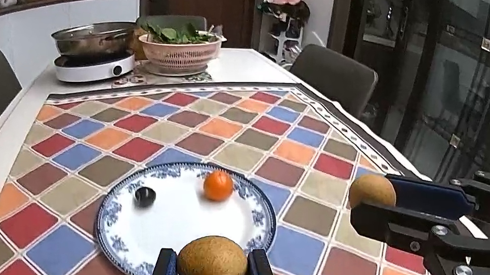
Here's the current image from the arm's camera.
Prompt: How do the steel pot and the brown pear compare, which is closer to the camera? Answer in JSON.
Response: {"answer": "brown pear"}

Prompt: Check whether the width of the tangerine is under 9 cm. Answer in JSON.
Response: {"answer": true}

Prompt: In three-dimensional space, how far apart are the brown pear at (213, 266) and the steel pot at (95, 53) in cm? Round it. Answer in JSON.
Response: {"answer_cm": 80}

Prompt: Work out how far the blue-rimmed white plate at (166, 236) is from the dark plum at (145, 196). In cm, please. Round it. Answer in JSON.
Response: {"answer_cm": 6}

